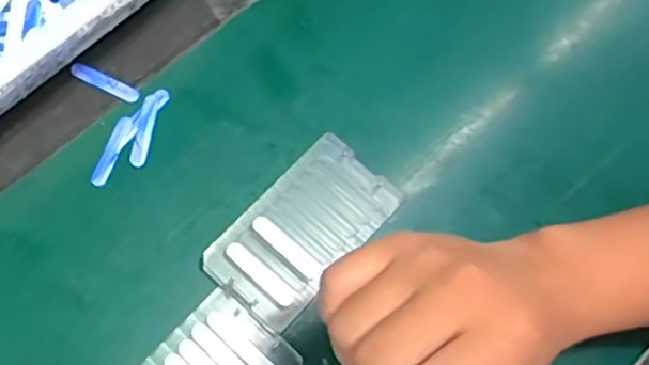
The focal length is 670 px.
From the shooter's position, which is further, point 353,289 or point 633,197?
point 633,197

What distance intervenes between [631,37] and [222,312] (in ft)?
1.22

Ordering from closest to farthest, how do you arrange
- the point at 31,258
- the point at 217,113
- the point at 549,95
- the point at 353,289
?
the point at 353,289 → the point at 31,258 → the point at 217,113 → the point at 549,95

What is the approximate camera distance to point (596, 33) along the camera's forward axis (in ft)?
1.78

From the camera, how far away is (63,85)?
442 millimetres

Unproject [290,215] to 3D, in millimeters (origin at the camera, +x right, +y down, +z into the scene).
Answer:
(-22, 21, 430)

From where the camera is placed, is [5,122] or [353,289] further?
[5,122]

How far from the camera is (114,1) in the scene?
0.43 m

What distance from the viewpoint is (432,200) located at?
1.492 ft

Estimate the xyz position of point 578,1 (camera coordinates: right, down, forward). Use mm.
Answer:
(188, -135, 557)

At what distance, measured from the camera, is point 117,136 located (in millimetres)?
434

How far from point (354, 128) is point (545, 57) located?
0.15 m

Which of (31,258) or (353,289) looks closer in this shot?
(353,289)

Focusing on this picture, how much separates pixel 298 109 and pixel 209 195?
0.293 ft

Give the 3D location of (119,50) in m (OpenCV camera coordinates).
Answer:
(-0.142, -0.092, 0.457)

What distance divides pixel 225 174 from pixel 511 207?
0.618 ft

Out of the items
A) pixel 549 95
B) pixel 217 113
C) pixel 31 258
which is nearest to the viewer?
pixel 31 258

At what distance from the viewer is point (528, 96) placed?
19.61 inches

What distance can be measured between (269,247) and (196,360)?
0.273 ft

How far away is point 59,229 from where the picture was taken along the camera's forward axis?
40.0 cm

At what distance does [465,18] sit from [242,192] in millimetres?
222

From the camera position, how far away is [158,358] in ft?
1.25

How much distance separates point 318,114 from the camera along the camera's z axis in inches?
18.57
